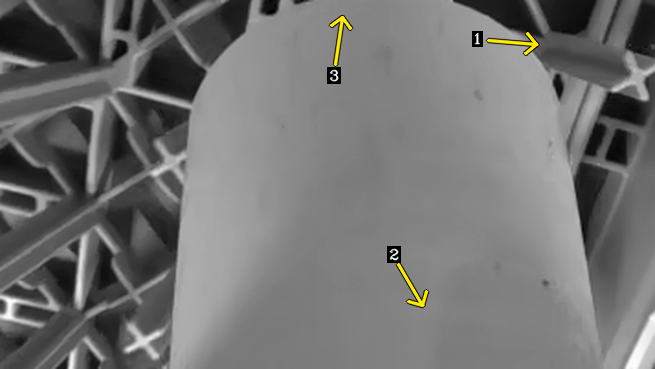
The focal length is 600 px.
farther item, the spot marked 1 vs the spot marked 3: The spot marked 1.
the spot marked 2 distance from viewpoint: 6.5 cm.
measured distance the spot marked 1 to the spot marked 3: 14.5 cm.
